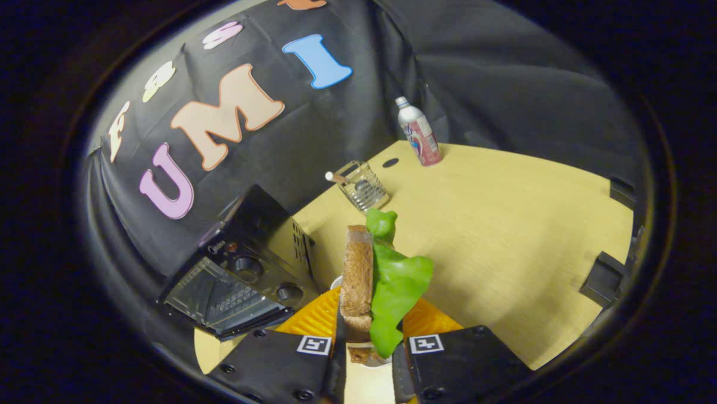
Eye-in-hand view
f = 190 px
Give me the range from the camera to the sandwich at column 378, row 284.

I'd say 9.7 cm.

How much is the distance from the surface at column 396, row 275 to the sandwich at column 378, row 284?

My estimate is 1.1 cm.

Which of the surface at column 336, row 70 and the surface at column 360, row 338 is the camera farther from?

That's the surface at column 336, row 70.

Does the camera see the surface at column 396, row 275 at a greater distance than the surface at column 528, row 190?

No.

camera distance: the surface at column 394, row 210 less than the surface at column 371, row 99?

Yes.

